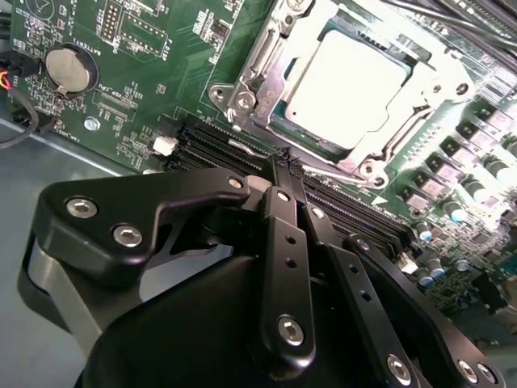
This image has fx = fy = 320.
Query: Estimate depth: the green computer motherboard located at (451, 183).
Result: It's 0.167m away.
